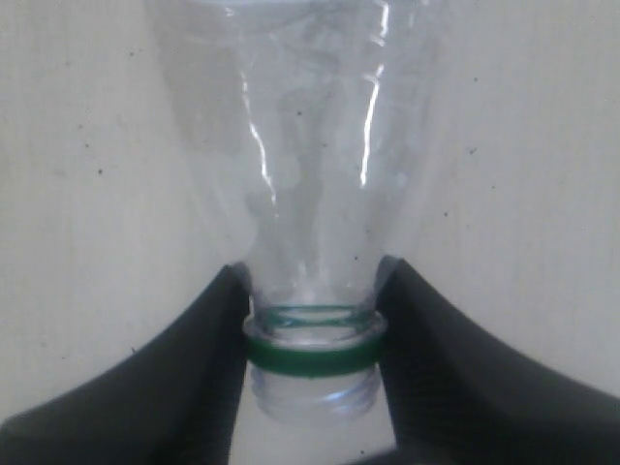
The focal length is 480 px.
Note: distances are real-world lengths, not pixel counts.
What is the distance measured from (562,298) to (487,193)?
0.038 meters

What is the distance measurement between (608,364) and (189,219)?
13.6 centimetres

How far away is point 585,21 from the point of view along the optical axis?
13.5 centimetres

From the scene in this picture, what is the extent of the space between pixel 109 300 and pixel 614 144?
0.547ft

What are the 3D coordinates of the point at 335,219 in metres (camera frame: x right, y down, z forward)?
(0.009, 0.003, 0.150)

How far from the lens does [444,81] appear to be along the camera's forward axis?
0.467 feet

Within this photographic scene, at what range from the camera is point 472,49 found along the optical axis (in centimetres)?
14.1

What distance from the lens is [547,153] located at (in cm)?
14.0

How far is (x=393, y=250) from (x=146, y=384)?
0.304 ft

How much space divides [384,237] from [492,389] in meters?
0.083

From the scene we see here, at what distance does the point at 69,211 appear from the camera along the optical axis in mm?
166

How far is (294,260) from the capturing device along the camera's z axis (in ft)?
0.493

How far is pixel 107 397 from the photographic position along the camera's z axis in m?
0.070

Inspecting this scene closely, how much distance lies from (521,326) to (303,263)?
69 mm

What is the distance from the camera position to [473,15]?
0.459 feet

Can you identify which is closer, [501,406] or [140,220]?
[501,406]

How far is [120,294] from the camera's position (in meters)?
0.166

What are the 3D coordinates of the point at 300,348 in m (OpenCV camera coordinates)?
(-0.002, 0.031, 0.108)

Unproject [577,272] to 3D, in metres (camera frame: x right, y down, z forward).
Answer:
(0.079, 0.018, 0.142)

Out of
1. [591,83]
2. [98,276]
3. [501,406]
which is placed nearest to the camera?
[501,406]

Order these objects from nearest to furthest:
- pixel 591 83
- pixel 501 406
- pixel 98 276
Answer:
pixel 501 406, pixel 591 83, pixel 98 276

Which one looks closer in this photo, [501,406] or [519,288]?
[501,406]
